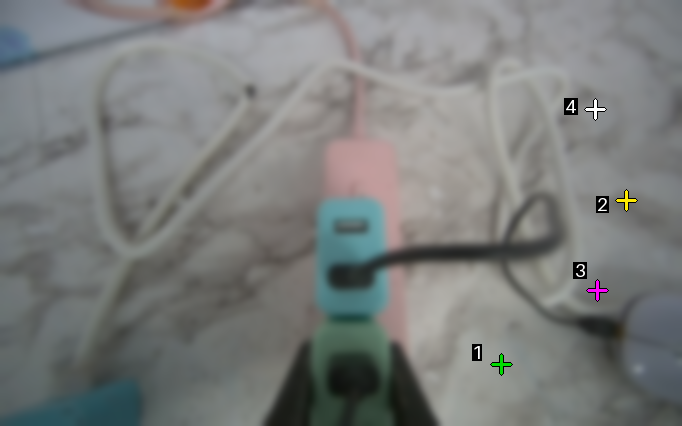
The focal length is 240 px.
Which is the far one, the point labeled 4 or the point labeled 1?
The point labeled 4
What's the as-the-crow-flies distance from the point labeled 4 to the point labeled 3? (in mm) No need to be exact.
Roughly 148mm
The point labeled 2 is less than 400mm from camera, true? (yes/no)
Yes
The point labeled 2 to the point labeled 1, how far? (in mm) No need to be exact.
Roughly 160mm
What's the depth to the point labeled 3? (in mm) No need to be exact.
Roughly 164mm
